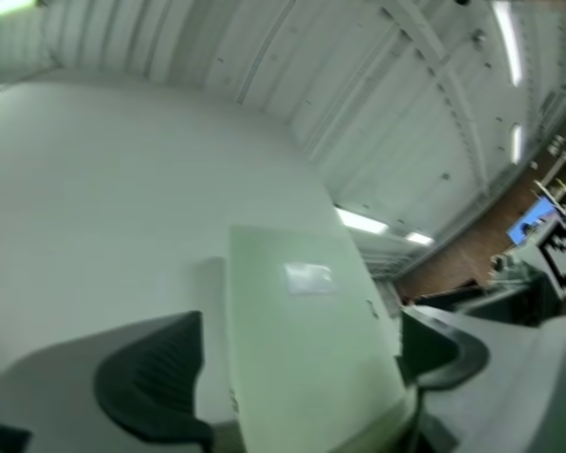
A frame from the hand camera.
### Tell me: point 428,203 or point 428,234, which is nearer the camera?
point 428,203

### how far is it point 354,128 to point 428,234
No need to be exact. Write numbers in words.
four hundred fifty-one centimetres

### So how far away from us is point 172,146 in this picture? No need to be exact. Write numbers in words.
forty-nine centimetres

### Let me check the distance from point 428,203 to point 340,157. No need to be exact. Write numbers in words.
two hundred fifty-seven centimetres

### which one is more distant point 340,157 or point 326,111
point 340,157

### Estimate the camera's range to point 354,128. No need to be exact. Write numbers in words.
one hundred sixty-six centimetres

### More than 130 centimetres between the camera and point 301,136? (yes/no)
yes

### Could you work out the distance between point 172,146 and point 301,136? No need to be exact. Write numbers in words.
one hundred forty-five centimetres

